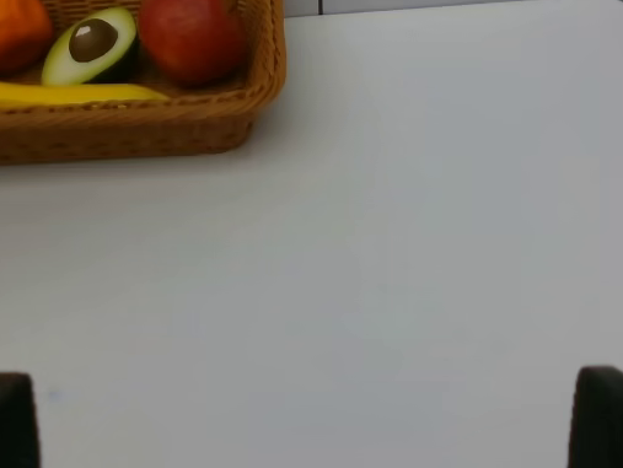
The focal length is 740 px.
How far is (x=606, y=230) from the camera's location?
48.4cm

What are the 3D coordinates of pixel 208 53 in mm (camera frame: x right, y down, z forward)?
(-76, -132, 538)

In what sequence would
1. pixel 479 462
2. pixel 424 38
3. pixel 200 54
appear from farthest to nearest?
pixel 424 38
pixel 200 54
pixel 479 462

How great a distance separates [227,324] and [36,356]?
112 mm

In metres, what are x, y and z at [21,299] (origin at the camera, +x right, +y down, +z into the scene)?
(-0.180, 0.040, 0.456)

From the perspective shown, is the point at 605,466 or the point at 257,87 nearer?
the point at 605,466

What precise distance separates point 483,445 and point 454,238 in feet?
0.464

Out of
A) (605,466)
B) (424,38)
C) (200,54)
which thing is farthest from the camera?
(424,38)

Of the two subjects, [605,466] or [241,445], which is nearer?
[605,466]

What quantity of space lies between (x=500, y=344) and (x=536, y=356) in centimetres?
2.0

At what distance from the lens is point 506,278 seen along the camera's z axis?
459mm

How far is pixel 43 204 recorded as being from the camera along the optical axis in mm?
511

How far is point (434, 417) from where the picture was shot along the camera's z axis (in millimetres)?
398

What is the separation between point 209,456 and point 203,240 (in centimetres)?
15.1

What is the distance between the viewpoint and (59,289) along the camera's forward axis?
461 millimetres

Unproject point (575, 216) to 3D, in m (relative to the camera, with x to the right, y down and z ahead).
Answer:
(0.171, -0.011, 0.492)

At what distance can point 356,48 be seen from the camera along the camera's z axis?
0.629 m

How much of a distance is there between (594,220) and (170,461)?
0.304 metres

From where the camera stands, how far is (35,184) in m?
0.524

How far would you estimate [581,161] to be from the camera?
1.731 feet

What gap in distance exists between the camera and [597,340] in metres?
0.428

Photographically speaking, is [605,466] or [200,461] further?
[200,461]

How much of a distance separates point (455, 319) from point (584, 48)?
30.4 cm
